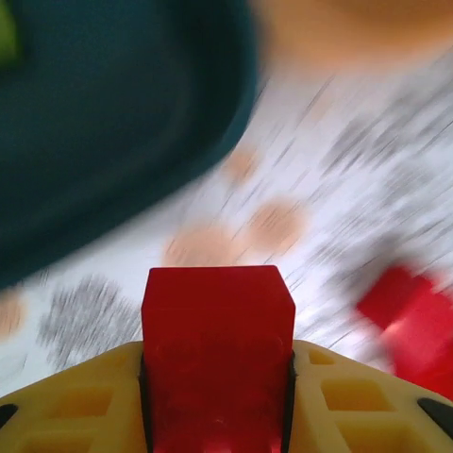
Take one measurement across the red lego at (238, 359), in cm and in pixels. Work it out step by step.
Physical size ≈ 2.9 cm
Edge pixels: (144, 359), (290, 359)
Apparent size = 290 - 144 = 146 px
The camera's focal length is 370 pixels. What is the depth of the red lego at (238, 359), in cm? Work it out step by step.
Depth = focal length · physical size / apparent size = 370 · 2.9 / 146 = 7.3 cm
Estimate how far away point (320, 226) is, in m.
0.20
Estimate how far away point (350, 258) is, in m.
0.20
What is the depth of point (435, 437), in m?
0.05
